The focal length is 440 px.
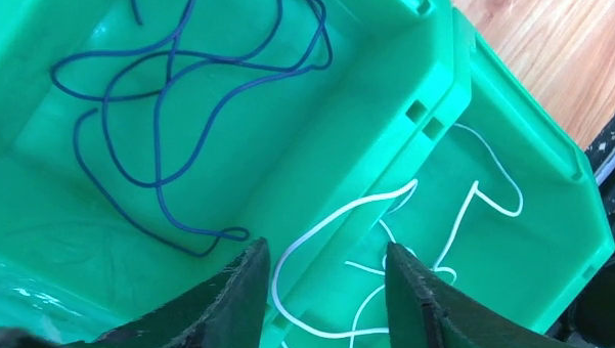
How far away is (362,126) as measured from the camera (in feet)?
0.541

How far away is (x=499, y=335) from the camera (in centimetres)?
7.3

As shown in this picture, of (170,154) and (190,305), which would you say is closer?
(190,305)

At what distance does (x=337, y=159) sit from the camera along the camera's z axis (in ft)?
0.545

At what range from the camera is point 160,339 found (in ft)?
0.233

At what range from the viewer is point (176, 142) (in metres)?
0.210

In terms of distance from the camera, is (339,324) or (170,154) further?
(339,324)

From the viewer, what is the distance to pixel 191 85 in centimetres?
20.5

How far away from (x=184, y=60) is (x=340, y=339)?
17.1cm

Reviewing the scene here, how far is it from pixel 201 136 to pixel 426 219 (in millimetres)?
135

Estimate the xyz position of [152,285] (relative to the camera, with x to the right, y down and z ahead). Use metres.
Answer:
(-0.061, 0.044, 0.176)

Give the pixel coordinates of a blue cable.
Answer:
(158,155)

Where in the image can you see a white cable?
(344, 210)

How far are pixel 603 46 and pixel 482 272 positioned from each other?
0.510ft

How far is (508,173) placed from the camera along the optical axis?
25.0cm

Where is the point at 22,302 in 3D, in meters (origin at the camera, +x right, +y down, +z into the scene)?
(-0.088, 0.040, 0.137)

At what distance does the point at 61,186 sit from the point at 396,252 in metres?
0.151

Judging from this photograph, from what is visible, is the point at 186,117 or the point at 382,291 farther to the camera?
the point at 382,291

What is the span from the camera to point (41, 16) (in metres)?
0.130
